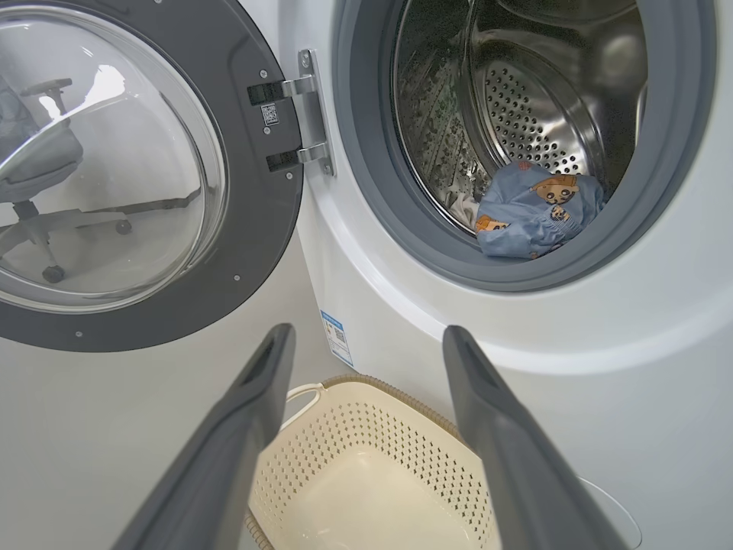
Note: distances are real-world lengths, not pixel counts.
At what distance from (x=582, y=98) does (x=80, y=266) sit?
57.7 cm

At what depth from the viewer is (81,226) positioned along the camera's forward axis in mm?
314

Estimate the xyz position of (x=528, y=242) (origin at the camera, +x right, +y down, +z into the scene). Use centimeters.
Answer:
(13.9, -2.8, 32.2)

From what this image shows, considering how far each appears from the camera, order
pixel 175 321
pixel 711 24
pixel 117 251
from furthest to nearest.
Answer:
1. pixel 175 321
2. pixel 117 251
3. pixel 711 24

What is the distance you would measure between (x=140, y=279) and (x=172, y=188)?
0.310 ft

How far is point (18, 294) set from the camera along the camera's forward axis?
314 millimetres

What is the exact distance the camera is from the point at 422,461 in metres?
0.47

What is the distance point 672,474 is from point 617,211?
21.2 cm

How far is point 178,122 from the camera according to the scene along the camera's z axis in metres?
0.32

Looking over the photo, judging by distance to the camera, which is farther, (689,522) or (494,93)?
(494,93)

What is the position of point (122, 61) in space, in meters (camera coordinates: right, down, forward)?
(-0.203, -0.178, 0.298)

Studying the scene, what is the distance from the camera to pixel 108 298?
1.136 ft

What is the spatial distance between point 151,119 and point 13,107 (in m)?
0.10

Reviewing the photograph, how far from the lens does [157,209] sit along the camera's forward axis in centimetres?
33.5

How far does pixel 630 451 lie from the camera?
0.990 ft

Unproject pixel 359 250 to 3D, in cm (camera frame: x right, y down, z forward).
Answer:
(-0.9, -3.2, 46.8)

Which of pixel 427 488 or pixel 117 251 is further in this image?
pixel 427 488

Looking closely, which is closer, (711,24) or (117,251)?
(711,24)

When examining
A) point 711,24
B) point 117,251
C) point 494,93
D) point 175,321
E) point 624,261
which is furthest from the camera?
point 494,93

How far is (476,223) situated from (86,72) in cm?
37.5

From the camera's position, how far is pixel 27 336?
376mm

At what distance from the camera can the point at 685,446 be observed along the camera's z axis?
0.869 feet

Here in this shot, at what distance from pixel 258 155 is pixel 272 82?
0.07m
